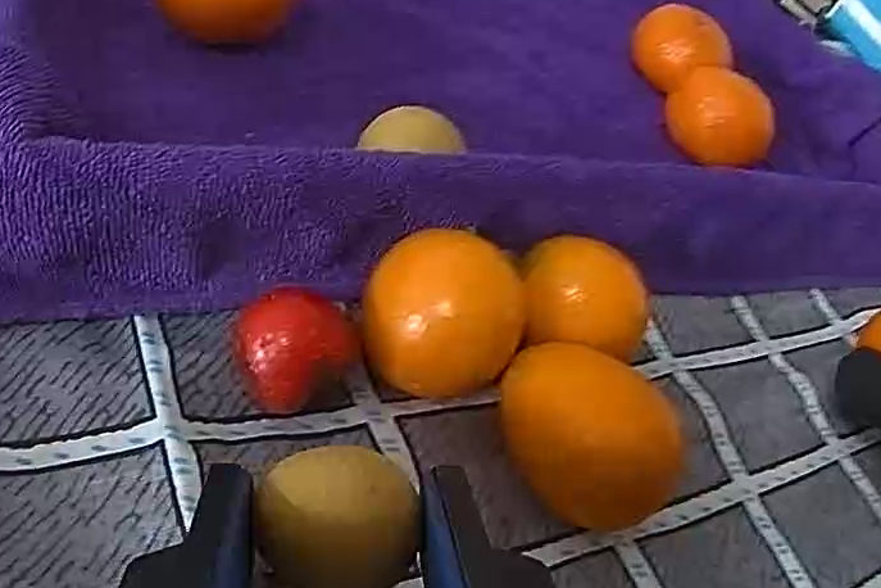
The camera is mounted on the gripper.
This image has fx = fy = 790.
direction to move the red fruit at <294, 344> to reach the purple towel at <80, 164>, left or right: left
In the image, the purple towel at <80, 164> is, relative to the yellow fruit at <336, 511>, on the left.
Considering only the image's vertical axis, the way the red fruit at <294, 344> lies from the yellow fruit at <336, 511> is up.
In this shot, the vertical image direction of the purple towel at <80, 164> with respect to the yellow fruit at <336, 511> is up.
